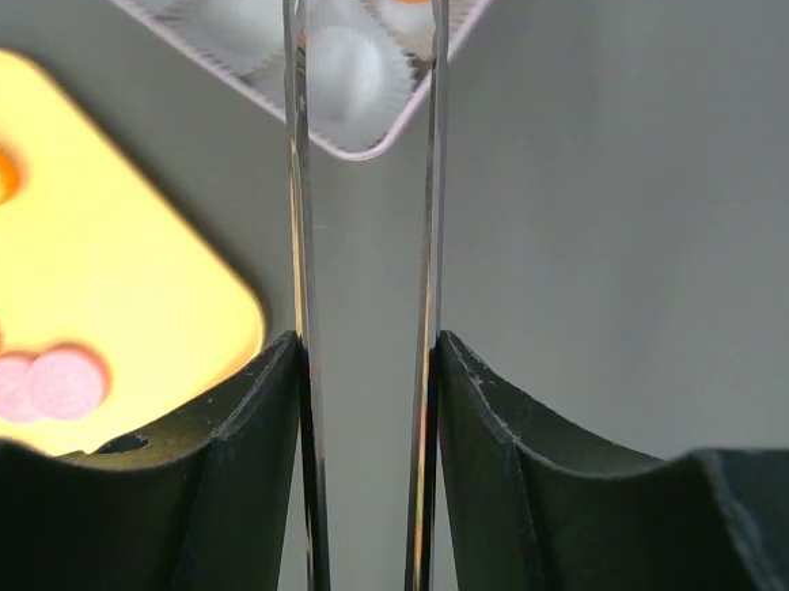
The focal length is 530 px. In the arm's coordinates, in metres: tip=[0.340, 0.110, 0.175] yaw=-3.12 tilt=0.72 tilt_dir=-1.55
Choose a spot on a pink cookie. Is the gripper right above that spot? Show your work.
Pink cookie: at (65, 379)
Where the gripper would land: (371, 263)
Offset right in the picture: about -0.178 m
Offset up in the picture: about -0.069 m
Picture right, in the arm's axes = (cos(yaw), sin(yaw)) = (cos(-3.12), sin(-3.12)) = (-1.000, -0.022)
Picture up, in the arm's axes = (-sin(yaw), cos(yaw)) = (0.022, -1.000)
Move = offset right * picture right + offset up * picture up = -0.178 * (-1.000, -0.022) + (-0.069) * (0.022, -1.000) = (0.176, 0.073) m
New position = tip + move = (0.340, 0.110) + (0.176, 0.073) = (0.516, 0.183) m
Length of the move = sqrt(0.176^2 + 0.073^2) = 0.191 m
Lined up (within 0.02 m)? 0.191 >= 0.02, so no
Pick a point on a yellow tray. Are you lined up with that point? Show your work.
Yellow tray: at (87, 261)
Where the gripper would land: (371, 263)
Offset right in the picture: about -0.162 m
Offset up in the picture: about -0.001 m
Picture right, in the arm's axes = (cos(yaw), sin(yaw)) = (cos(-3.12), sin(-3.12)) = (-1.000, -0.022)
Picture up, in the arm's axes = (-sin(yaw), cos(yaw)) = (0.022, -1.000)
Move = offset right * picture right + offset up * picture up = -0.162 * (-1.000, -0.022) + (-0.001) * (0.022, -1.000) = (0.162, 0.005) m
New position = tip + move = (0.340, 0.110) + (0.162, 0.005) = (0.502, 0.115) m
Length of the move = sqrt(0.162^2 + 0.005^2) = 0.162 m
Lined up (within 0.02 m)? 0.162 >= 0.02, so no
